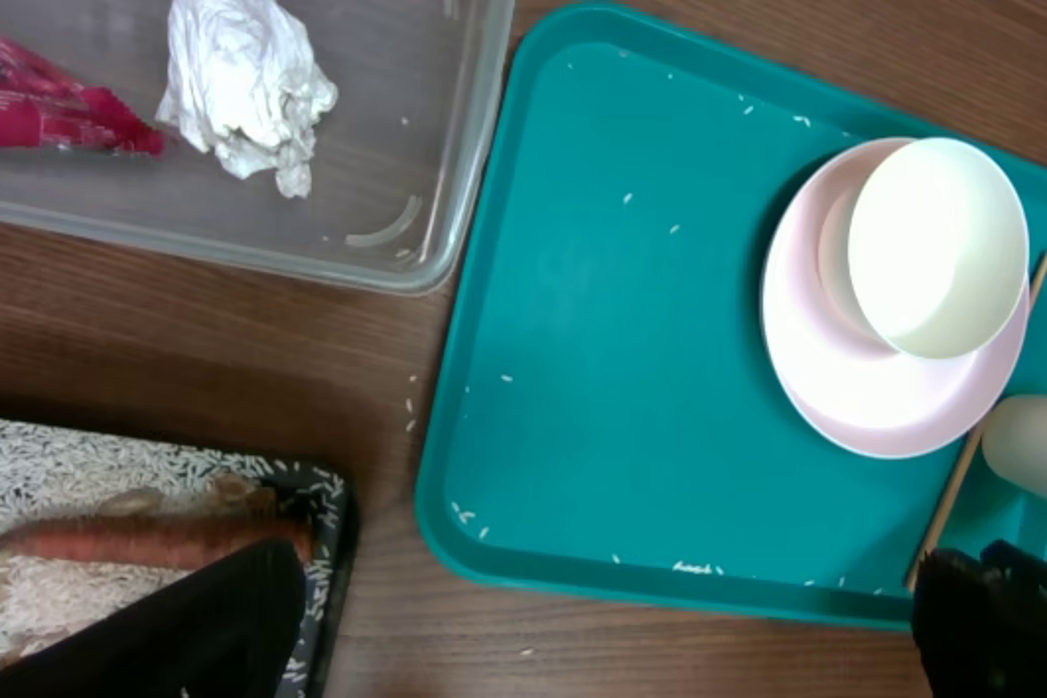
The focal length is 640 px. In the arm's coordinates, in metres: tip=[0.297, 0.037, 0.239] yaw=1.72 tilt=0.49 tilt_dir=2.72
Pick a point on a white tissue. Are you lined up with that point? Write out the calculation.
White tissue: pixel (247, 97)
Going straight down, the gripper lands at: (478, 386)
Error right in the image: about -0.096 m
Error up in the image: about 0.125 m
Image right, in the arm's axes = (cos(yaw), sin(yaw)) = (cos(1.72), sin(1.72)) = (-0.149, 0.989)
Image up, in the arm's axes = (-sin(yaw), cos(yaw)) = (-0.989, -0.149)
Move = error right * image right + error up * image up = -0.096 * (-0.149, 0.989) + 0.125 * (-0.989, -0.149) = (-0.109, -0.114) m
Target = tip + move = (0.297, 0.037) + (-0.109, -0.114) = (0.188, -0.077) m
Length of the move = sqrt((-0.109)^2 + (-0.114)^2) = 0.158 m
Lined up (within 0.02 m)? 0.158 >= 0.02, so no
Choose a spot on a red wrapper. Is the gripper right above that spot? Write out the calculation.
Red wrapper: pixel (50, 113)
Going straight down, the gripper lands at: (478, 386)
Error right in the image: about -0.168 m
Error up in the image: about 0.115 m
Image right, in the arm's axes = (cos(yaw), sin(yaw)) = (cos(1.72), sin(1.72)) = (-0.149, 0.989)
Image up, in the arm's axes = (-sin(yaw), cos(yaw)) = (-0.989, -0.149)
Move = error right * image right + error up * image up = -0.168 * (-0.149, 0.989) + 0.115 * (-0.989, -0.149) = (-0.089, -0.183) m
Target = tip + move = (0.297, 0.037) + (-0.089, -0.183) = (0.208, -0.146) m
Length of the move = sqrt((-0.089)^2 + (-0.183)^2) = 0.203 m
Lined up (within 0.02 m)? 0.203 >= 0.02, so no
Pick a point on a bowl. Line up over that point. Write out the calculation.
Bowl: pixel (935, 237)
Going straight down, the gripper lands at: (478, 386)
Error right in the image: about 0.271 m
Error up in the image: about 0.086 m
Image right, in the arm's axes = (cos(yaw), sin(yaw)) = (cos(1.72), sin(1.72)) = (-0.149, 0.989)
Image up, in the arm's axes = (-sin(yaw), cos(yaw)) = (-0.989, -0.149)
Move = error right * image right + error up * image up = 0.271 * (-0.149, 0.989) + 0.086 * (-0.989, -0.149) = (-0.125, 0.255) m
Target = tip + move = (0.297, 0.037) + (-0.125, 0.255) = (0.172, 0.292) m
Length of the move = sqrt((-0.125)^2 + 0.255^2) = 0.284 m
Already lined up (within 0.02 m)? 0.284 >= 0.02, so no
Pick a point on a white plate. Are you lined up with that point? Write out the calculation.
White plate: pixel (892, 403)
Going straight down, the gripper lands at: (478, 386)
Error right in the image: about 0.248 m
Error up in the image: about -0.016 m
Image right, in the arm's axes = (cos(yaw), sin(yaw)) = (cos(1.72), sin(1.72)) = (-0.149, 0.989)
Image up, in the arm's axes = (-sin(yaw), cos(yaw)) = (-0.989, -0.149)
Move = error right * image right + error up * image up = 0.248 * (-0.149, 0.989) + (-0.016) * (-0.989, -0.149) = (-0.021, 0.248) m
Target = tip + move = (0.297, 0.037) + (-0.021, 0.248) = (0.276, 0.285) m
Length of the move = sqrt((-0.021)^2 + 0.248^2) = 0.249 m
Lined up (within 0.02 m)? 0.249 >= 0.02, so no
